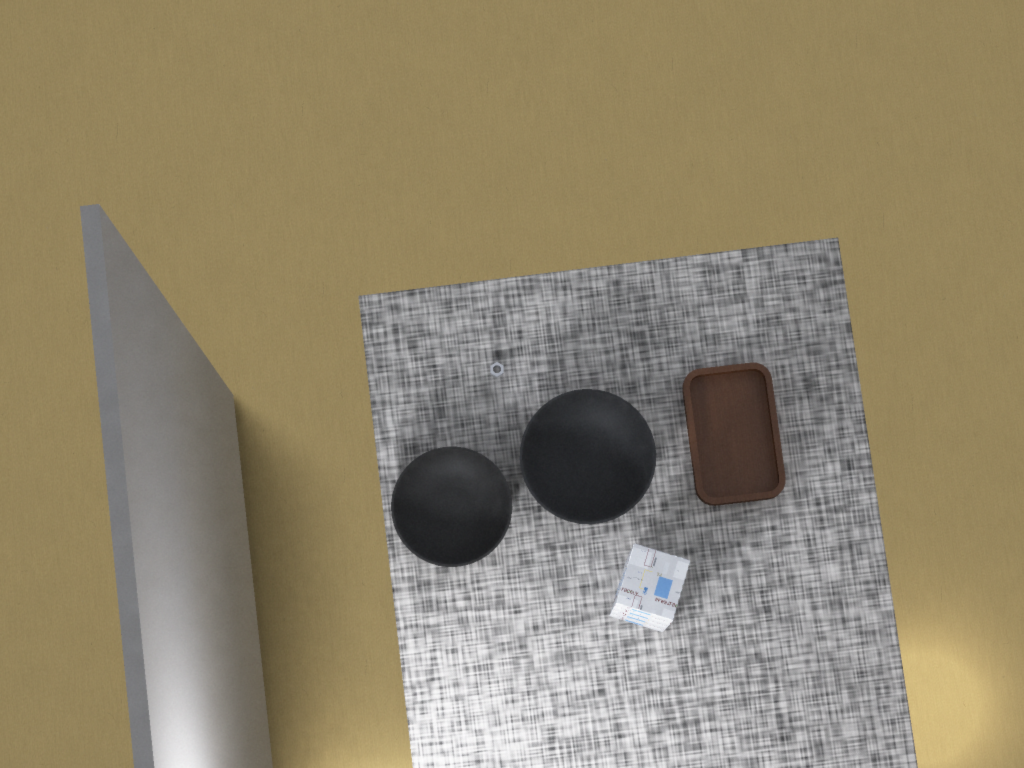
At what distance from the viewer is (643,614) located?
281.4 cm

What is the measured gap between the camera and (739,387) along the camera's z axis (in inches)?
118.97

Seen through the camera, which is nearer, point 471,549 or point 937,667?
point 471,549

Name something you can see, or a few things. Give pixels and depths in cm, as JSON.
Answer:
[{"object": "tray", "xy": [733, 434], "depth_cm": 301.2}]

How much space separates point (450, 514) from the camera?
299.4cm

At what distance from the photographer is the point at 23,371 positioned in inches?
145.41

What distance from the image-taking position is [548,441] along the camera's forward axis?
118.21 inches

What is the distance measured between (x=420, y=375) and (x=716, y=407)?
0.37 meters

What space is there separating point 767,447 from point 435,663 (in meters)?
0.49

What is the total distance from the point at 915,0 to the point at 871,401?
0.64m

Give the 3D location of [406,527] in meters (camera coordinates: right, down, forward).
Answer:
(-0.130, 0.177, 2.976)

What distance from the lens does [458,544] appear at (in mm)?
2986

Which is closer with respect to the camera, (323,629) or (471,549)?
(471,549)

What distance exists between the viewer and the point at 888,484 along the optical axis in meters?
3.66

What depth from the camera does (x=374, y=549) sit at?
364.7 centimetres

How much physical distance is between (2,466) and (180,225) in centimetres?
45.7

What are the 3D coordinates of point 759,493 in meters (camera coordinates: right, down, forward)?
(0.306, 0.135, 2.984)
